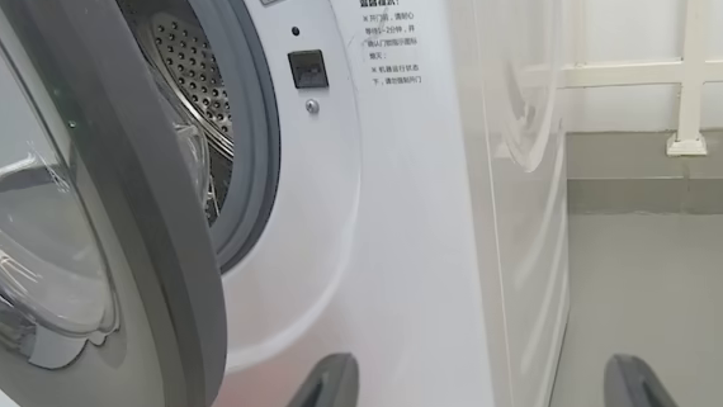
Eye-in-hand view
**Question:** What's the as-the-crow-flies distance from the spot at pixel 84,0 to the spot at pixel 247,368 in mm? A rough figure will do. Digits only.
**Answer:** 321

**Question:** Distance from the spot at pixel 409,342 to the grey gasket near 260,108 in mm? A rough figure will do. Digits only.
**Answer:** 178

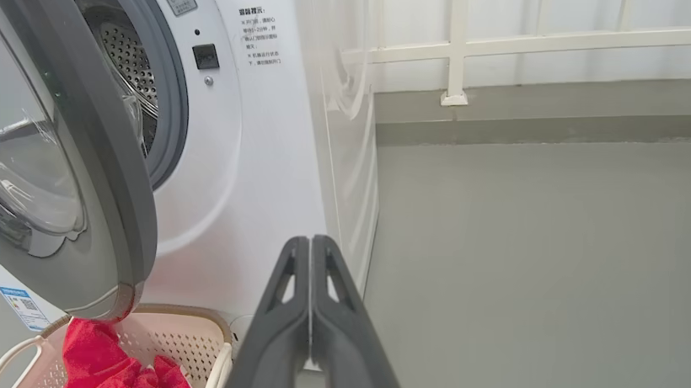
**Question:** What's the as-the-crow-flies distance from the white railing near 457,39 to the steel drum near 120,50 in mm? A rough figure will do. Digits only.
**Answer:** 825

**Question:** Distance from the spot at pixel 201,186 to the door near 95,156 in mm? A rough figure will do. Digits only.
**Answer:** 202

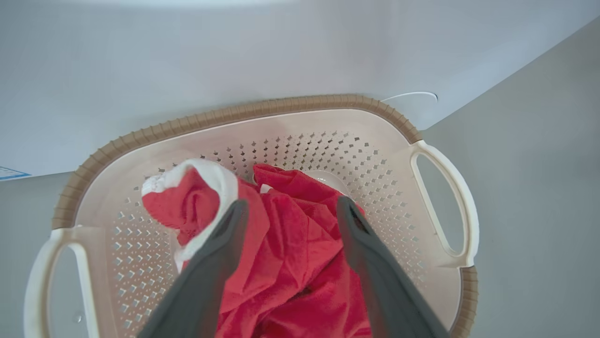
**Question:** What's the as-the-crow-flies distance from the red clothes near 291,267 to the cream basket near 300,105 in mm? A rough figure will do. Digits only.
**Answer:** 123

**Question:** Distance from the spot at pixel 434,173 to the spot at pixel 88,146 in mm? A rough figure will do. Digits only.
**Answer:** 409

